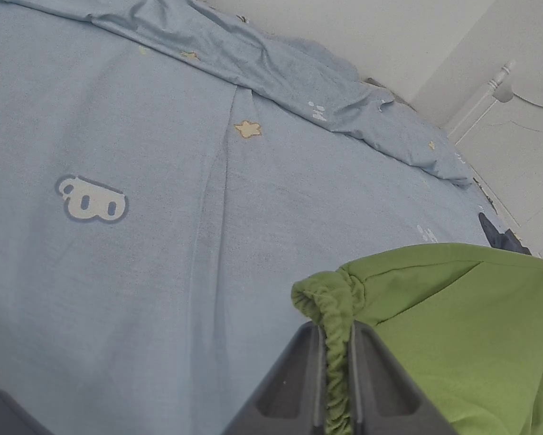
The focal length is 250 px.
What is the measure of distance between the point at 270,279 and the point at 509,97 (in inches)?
52.63

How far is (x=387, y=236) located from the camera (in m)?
0.280

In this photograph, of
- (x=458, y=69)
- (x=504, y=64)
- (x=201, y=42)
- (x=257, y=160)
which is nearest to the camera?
(x=257, y=160)

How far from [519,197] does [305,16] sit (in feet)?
4.520

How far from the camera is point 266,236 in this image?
0.205 metres

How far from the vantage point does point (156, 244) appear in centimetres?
16.1

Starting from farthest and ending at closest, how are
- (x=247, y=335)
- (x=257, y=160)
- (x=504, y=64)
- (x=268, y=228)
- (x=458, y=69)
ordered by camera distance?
1. (x=458, y=69)
2. (x=504, y=64)
3. (x=257, y=160)
4. (x=268, y=228)
5. (x=247, y=335)

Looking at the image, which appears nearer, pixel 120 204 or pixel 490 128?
pixel 120 204

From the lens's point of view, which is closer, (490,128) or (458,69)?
(490,128)

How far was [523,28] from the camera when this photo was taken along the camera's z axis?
0.612 m

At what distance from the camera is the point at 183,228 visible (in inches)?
6.97

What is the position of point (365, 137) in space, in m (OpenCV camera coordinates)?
(0.183, -0.160, 0.446)

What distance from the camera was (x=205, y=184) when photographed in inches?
8.32

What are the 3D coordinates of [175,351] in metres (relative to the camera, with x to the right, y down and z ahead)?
(-0.055, 0.072, 0.126)

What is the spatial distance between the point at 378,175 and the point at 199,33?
0.385 metres

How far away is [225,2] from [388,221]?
1.379 meters

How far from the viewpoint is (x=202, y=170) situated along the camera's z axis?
8.66 inches

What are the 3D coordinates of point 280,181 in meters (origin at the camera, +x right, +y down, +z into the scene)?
(0.009, -0.038, 0.259)

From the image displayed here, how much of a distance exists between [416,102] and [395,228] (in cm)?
156.8

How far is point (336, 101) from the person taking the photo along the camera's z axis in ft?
1.387

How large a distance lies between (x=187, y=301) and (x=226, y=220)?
0.234 feet

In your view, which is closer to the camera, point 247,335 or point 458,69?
point 247,335

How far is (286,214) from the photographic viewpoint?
0.232m
